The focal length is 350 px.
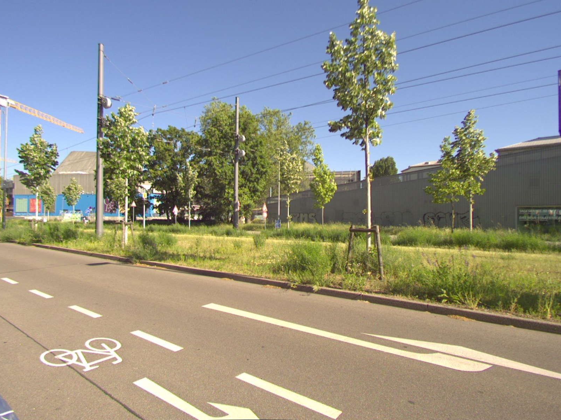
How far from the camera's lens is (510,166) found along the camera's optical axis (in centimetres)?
3210

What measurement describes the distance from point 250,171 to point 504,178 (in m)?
27.7

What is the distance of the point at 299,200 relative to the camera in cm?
4695

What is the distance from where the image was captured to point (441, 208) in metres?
35.6

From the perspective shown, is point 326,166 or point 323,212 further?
point 323,212

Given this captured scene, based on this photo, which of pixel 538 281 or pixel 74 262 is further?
pixel 74 262

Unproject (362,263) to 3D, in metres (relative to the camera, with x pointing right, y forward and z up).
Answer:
(1.68, 7.41, -1.07)

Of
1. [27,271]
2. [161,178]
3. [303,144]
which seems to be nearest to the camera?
[27,271]

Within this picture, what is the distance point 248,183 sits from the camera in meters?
47.3

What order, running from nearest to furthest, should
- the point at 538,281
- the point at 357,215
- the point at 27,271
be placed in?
the point at 538,281, the point at 27,271, the point at 357,215

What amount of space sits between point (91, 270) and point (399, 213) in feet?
112

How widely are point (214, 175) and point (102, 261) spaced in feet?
131

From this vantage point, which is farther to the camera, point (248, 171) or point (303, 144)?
point (303, 144)

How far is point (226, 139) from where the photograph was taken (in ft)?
170

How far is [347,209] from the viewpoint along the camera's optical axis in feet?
139

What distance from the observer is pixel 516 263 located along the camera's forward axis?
9593 millimetres

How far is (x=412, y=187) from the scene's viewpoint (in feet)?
123

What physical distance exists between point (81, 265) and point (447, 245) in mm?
13702

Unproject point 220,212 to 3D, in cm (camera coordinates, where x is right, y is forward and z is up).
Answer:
(-820, 4688, -37)

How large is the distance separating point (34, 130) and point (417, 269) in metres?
21.1

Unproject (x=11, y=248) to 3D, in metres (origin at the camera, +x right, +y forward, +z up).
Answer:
(-12.07, 14.89, -1.69)

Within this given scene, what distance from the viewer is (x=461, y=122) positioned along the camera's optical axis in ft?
55.6

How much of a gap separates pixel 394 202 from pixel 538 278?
105ft
